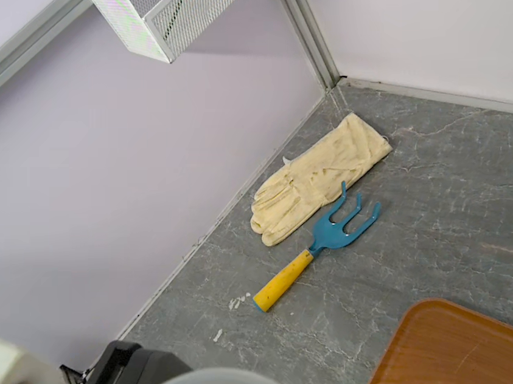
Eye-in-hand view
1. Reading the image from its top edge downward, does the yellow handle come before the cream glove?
No.
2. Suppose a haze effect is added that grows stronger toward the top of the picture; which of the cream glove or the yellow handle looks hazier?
The cream glove.
